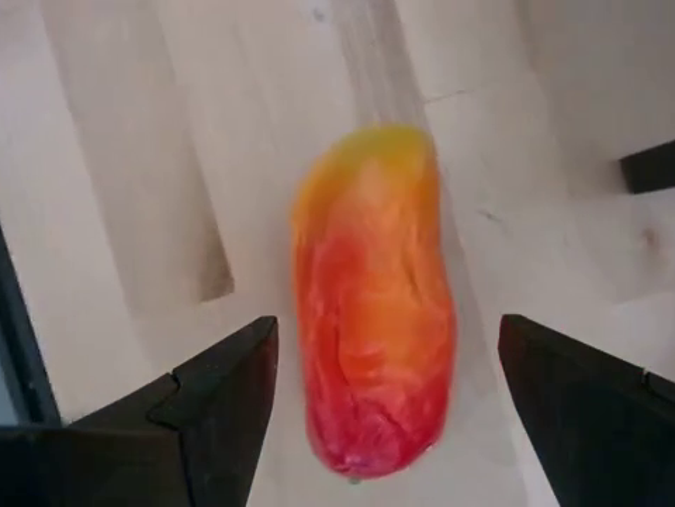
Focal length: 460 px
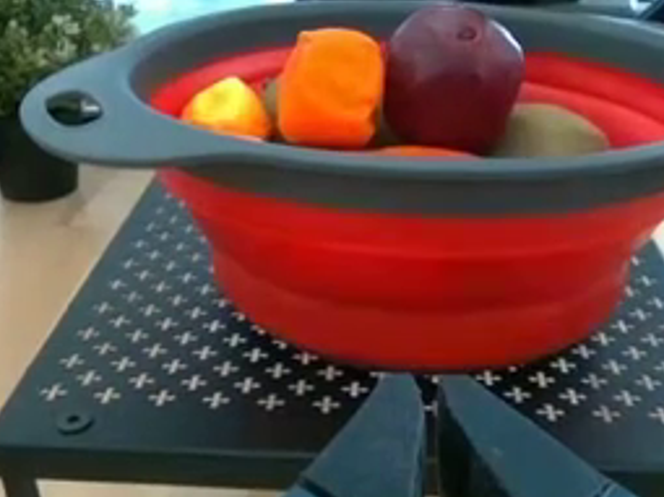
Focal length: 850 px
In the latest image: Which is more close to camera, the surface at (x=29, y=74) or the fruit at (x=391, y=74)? The fruit at (x=391, y=74).
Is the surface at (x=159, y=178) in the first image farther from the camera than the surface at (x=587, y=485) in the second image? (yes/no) Yes.
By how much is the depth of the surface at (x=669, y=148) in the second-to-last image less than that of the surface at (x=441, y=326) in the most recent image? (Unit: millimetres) 93 millimetres.
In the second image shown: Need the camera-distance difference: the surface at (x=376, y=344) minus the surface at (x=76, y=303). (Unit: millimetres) Approx. -52 millimetres.
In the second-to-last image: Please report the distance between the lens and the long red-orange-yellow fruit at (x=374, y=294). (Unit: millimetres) Approx. 134 millimetres.
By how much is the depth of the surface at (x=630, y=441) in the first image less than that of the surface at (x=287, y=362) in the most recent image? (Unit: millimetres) 199 millimetres.
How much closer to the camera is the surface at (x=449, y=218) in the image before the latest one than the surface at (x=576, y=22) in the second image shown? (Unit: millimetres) 153 millimetres.
